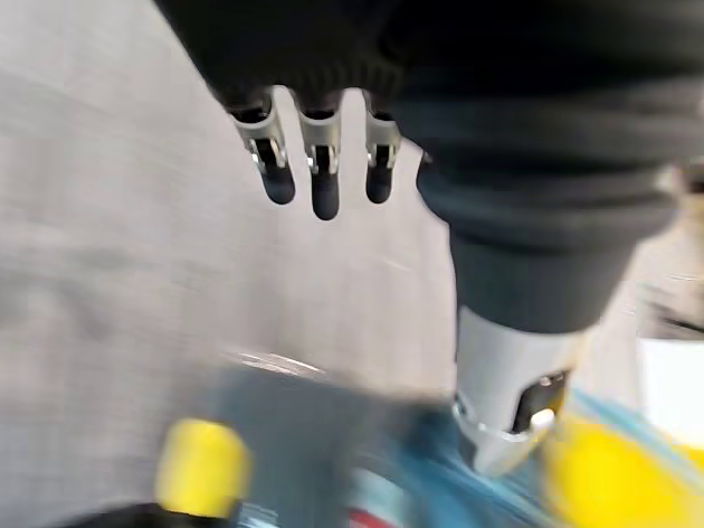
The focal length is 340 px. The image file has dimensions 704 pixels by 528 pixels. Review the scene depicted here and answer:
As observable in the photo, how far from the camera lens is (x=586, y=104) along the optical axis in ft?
0.163

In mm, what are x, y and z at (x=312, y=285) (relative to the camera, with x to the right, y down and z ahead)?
(-75, 42, 651)

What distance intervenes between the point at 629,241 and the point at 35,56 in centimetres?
59.9

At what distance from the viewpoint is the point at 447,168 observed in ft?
0.220

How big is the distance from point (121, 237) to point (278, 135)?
0.411m

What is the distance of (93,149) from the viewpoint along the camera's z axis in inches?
17.35

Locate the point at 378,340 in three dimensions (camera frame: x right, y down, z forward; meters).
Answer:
(0.062, 0.175, 0.762)

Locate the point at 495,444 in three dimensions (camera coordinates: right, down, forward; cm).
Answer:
(7.0, 8.8, 16.1)

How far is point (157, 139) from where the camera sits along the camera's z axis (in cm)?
49.4

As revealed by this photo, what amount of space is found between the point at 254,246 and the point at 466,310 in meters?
0.505

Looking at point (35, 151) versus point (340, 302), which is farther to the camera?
point (340, 302)

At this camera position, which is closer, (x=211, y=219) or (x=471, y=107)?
(x=471, y=107)

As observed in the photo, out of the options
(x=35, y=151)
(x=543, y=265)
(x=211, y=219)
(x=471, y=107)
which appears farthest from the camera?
(x=211, y=219)

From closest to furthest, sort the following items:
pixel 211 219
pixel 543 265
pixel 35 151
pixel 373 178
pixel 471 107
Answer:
1. pixel 471 107
2. pixel 543 265
3. pixel 373 178
4. pixel 35 151
5. pixel 211 219

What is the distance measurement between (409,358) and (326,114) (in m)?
0.770

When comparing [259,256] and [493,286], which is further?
[259,256]

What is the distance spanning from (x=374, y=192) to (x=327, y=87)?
15.0 cm

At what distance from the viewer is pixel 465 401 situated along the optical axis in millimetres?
155

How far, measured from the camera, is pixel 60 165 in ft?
1.364

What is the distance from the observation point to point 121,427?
1.397 ft

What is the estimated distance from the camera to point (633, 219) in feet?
0.220

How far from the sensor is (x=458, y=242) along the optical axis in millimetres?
83

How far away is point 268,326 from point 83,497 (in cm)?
30.4
